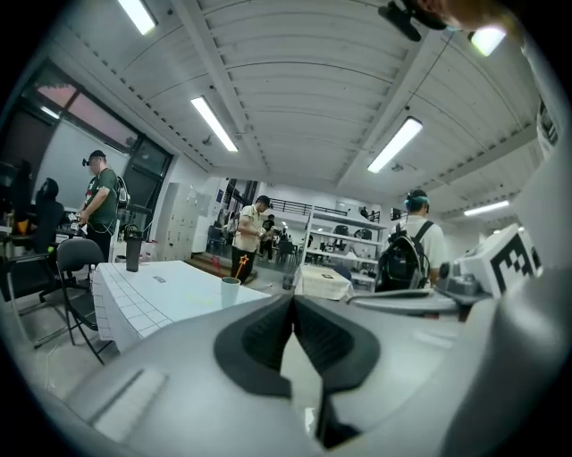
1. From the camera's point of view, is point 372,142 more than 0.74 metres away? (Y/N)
Y.
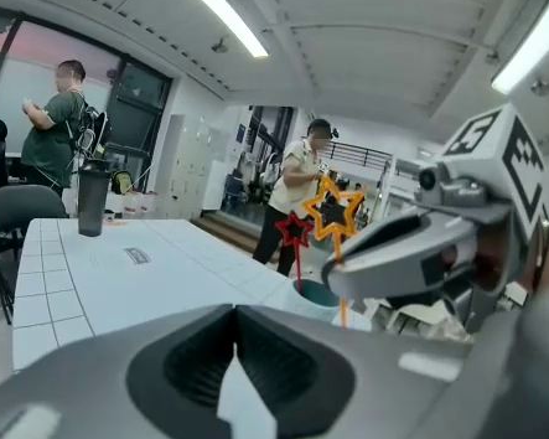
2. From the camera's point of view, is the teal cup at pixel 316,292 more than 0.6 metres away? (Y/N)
N.
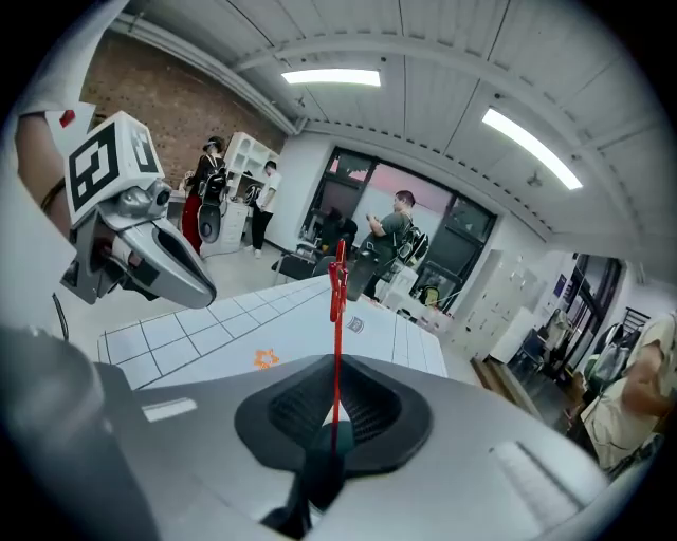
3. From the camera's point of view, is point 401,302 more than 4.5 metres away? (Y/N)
N.
